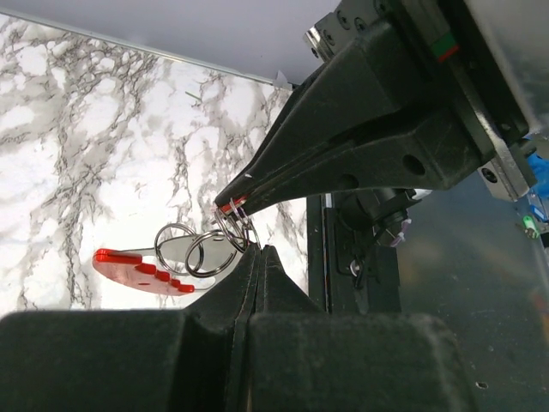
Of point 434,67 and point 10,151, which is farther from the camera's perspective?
point 10,151

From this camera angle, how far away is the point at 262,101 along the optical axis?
1.983 feet

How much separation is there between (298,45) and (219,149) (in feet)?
0.83

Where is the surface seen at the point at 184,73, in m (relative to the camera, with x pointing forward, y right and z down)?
(0.571, -0.157, -0.234)

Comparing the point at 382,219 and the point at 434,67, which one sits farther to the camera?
the point at 382,219

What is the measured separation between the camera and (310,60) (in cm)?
63.9

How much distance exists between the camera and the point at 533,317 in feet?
2.03

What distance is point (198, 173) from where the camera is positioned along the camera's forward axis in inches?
20.01

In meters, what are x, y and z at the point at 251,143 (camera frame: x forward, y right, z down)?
(0.561, -0.042, -0.111)

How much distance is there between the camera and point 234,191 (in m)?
0.16

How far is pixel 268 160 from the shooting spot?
0.466ft

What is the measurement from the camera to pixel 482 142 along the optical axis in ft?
0.30

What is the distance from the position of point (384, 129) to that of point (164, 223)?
16.08 inches

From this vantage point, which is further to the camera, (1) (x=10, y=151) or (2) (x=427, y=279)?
(2) (x=427, y=279)

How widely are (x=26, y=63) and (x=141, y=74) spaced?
0.511 ft

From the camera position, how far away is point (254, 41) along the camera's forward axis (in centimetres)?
60.0

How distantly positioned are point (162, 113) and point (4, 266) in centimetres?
29.3

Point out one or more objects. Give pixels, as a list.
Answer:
- flat red toothed key (137, 269)
